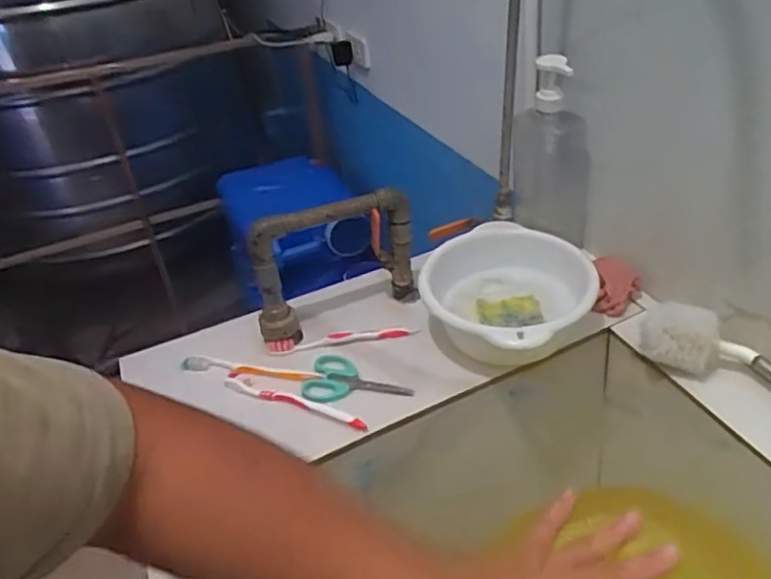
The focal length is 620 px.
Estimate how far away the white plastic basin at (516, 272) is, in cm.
74.1
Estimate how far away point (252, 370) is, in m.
0.71
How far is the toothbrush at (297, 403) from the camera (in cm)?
67.6
